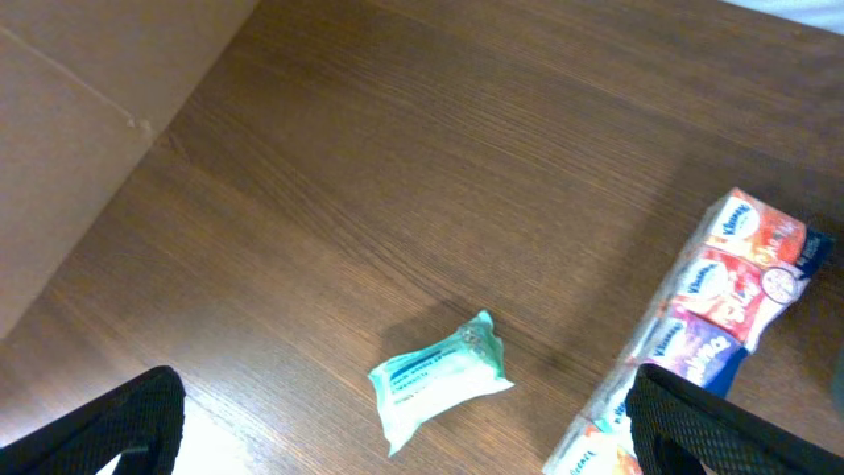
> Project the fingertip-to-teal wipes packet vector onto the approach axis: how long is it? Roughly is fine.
18cm
